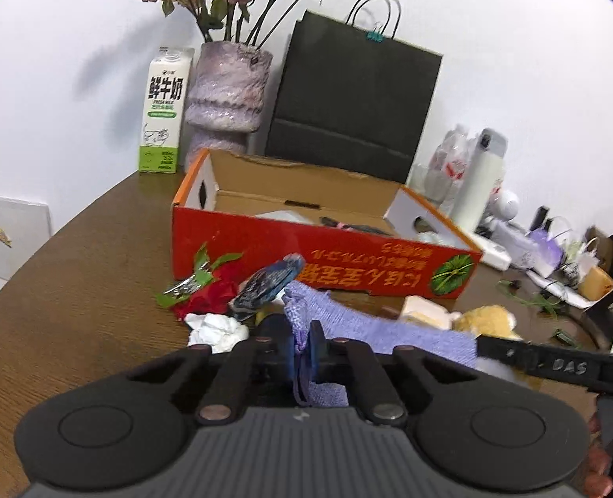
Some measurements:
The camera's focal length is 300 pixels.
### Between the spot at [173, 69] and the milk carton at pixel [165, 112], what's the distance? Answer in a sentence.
My estimate is 7.8cm.

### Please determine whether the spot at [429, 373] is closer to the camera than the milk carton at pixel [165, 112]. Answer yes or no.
yes

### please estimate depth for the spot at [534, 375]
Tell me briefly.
Estimated at 12.5cm.

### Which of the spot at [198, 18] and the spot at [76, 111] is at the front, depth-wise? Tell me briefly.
the spot at [198, 18]

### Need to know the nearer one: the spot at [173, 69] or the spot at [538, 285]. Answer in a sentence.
The spot at [173, 69] is the nearer one.

